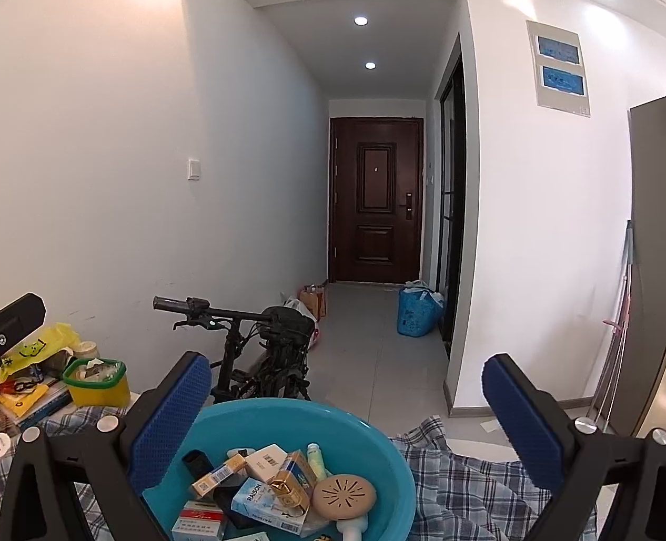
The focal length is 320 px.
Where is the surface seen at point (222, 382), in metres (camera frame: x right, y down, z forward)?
(-0.334, 0.339, 0.900)

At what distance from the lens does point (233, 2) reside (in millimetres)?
1275

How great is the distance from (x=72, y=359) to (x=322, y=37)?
8.668 ft

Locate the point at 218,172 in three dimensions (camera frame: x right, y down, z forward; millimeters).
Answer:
(-587, -492, 1521)

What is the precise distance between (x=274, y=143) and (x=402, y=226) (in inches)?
90.72

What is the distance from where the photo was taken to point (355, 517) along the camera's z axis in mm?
304

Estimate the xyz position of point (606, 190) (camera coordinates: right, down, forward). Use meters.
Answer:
(1.386, -0.396, 1.166)

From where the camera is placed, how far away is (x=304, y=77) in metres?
2.707

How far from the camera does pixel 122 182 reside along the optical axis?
892 mm

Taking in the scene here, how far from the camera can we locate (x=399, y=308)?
109.83 inches

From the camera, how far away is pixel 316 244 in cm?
370.0

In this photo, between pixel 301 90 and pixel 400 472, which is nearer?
pixel 400 472

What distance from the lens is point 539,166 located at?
123.7 centimetres

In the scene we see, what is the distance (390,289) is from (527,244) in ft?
9.033

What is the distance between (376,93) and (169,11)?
3224 millimetres

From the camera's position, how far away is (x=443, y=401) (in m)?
1.749

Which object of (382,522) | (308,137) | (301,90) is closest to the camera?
(382,522)

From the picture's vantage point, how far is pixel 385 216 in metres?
4.082

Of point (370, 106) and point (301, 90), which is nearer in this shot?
point (301, 90)

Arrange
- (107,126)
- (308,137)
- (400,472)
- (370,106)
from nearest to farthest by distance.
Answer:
(400,472) < (107,126) < (308,137) < (370,106)

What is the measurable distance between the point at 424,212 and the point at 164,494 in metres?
3.891

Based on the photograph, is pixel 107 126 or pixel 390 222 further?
pixel 390 222

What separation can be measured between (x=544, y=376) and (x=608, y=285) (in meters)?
0.620
